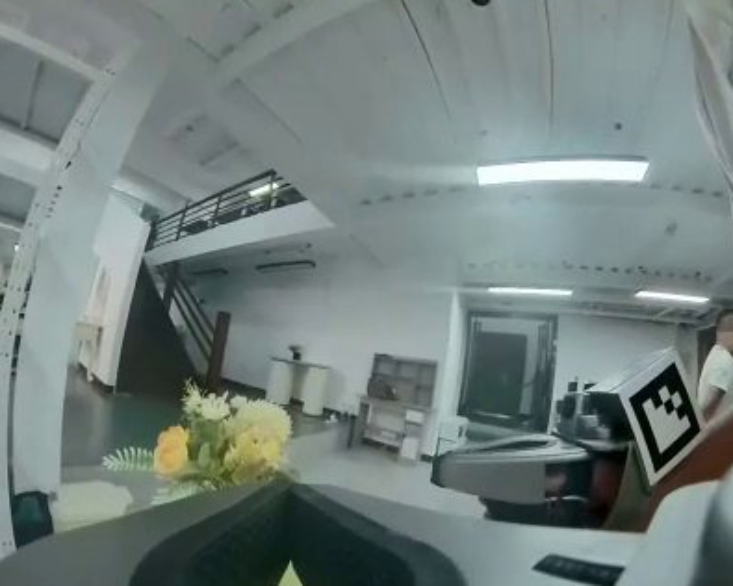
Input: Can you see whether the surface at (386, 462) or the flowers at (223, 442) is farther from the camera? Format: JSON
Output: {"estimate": "surface at (386, 462)"}
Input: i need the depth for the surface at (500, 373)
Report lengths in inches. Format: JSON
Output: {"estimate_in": 233.0}
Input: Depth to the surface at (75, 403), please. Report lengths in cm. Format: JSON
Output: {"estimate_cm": 151.1}
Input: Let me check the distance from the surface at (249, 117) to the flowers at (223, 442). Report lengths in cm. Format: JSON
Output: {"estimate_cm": 231.1}
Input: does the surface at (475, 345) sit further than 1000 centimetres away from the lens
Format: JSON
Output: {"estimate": false}
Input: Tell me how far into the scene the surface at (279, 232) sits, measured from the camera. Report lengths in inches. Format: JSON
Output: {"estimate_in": 145.2}
